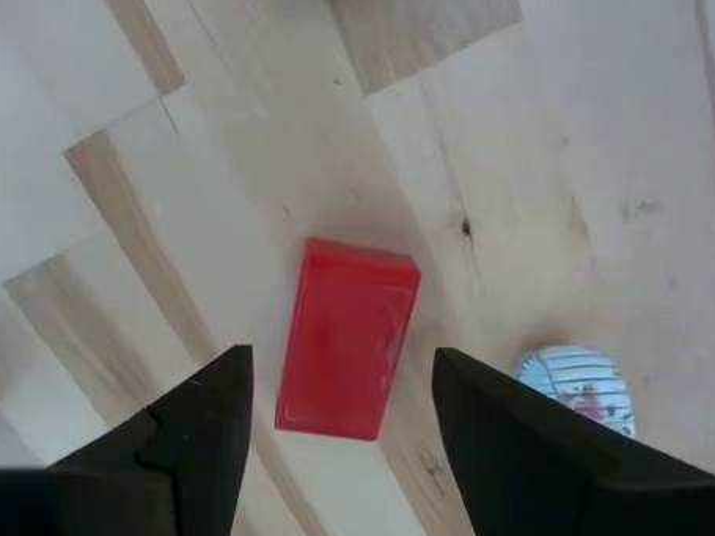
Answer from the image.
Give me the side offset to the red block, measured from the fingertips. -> right by 0.004 m
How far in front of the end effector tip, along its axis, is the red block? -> 0.043 m
